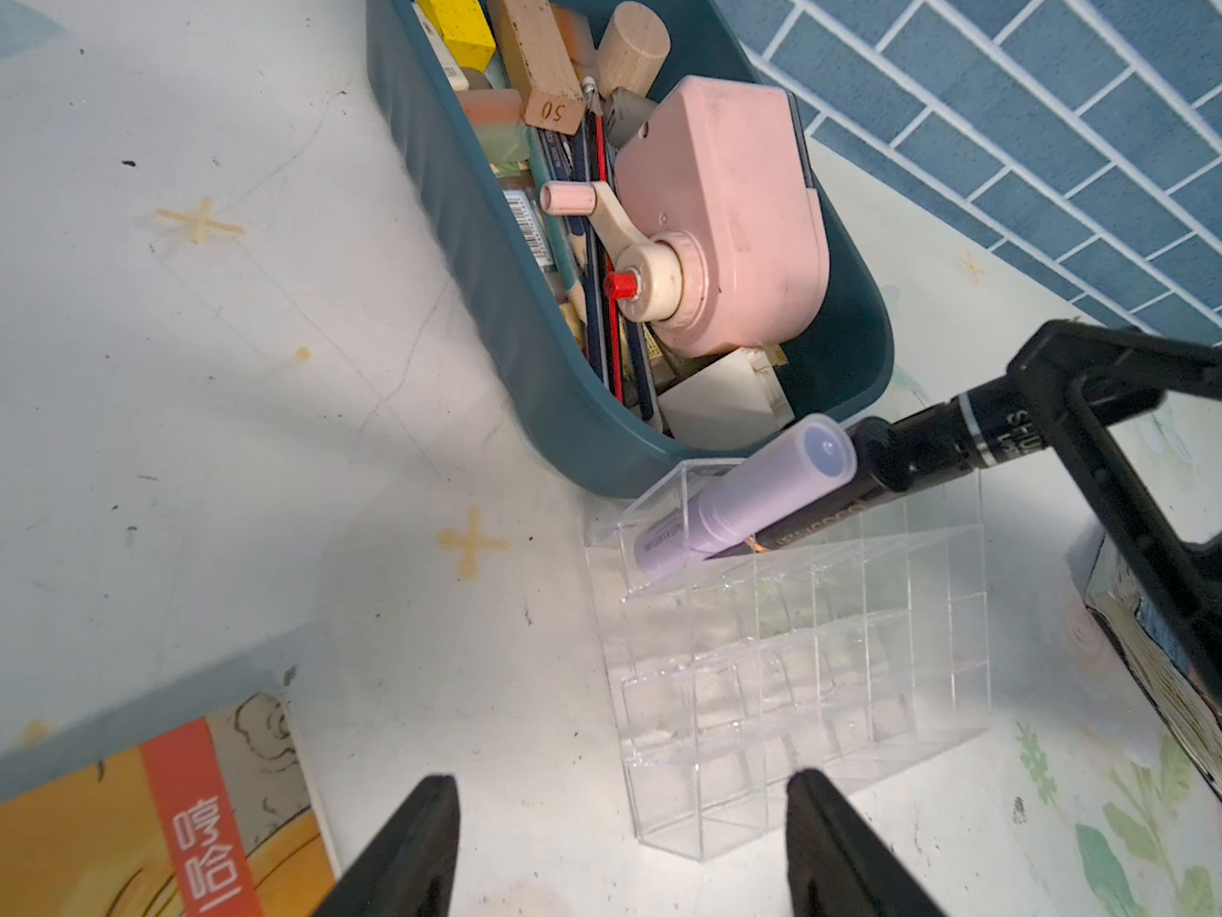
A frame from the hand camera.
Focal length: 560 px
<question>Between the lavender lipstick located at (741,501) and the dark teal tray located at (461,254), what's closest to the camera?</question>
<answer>The lavender lipstick, it seems.</answer>
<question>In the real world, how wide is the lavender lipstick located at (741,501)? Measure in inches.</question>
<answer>That'd be about 0.7 inches.</answer>
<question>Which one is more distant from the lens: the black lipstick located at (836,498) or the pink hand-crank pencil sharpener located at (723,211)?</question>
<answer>I'd go with the pink hand-crank pencil sharpener.</answer>
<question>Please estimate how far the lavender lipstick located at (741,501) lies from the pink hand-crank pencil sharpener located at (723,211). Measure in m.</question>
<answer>roughly 0.099 metres</answer>
